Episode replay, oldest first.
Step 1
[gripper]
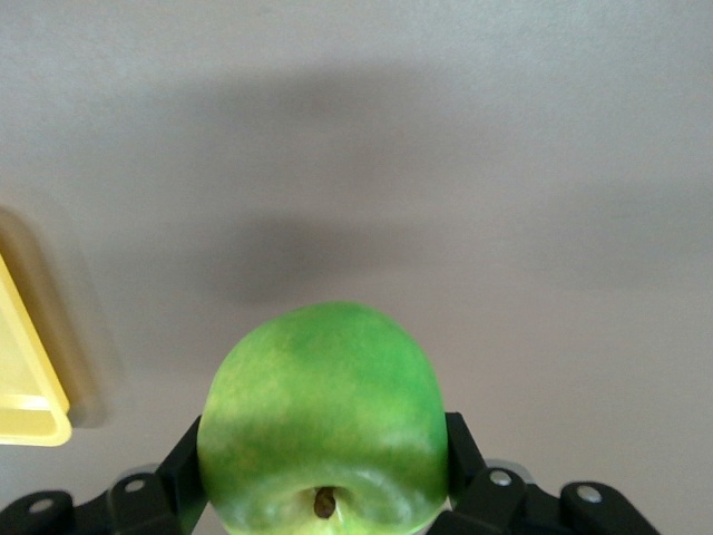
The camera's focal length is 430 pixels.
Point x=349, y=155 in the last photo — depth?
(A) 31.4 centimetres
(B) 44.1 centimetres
A
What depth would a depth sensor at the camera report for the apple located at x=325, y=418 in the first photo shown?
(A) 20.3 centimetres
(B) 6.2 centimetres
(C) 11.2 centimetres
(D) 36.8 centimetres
C
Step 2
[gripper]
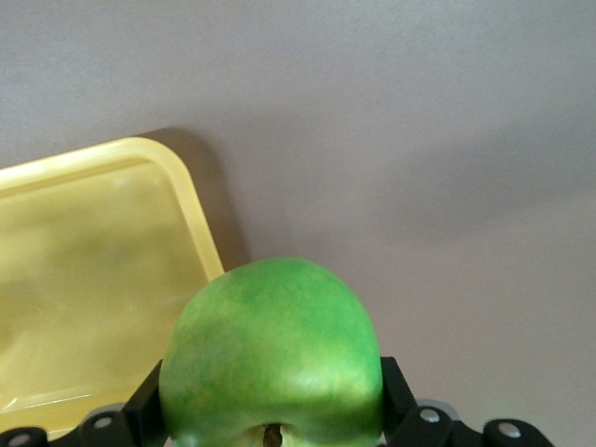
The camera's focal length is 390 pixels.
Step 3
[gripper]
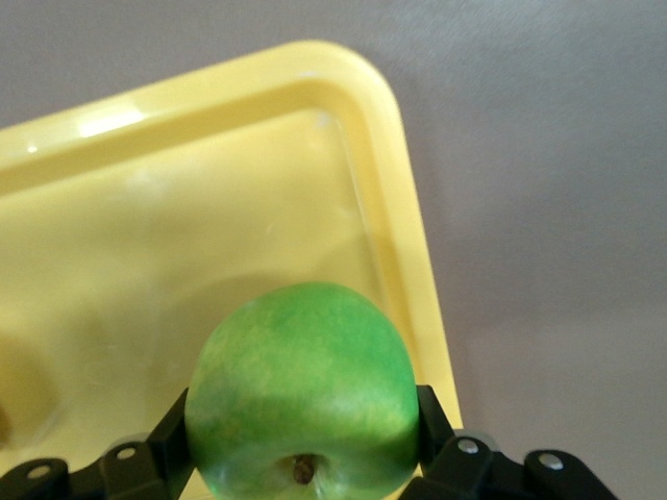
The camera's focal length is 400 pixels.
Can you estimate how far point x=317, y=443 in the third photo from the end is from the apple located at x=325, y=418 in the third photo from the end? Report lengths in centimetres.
0.7 centimetres
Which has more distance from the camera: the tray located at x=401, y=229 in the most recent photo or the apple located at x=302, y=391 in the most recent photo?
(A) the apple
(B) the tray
B
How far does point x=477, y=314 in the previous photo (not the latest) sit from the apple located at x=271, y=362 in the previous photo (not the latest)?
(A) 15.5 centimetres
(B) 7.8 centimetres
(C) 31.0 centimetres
C
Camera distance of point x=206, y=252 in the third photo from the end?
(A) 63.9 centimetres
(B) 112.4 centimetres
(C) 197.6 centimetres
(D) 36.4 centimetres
D
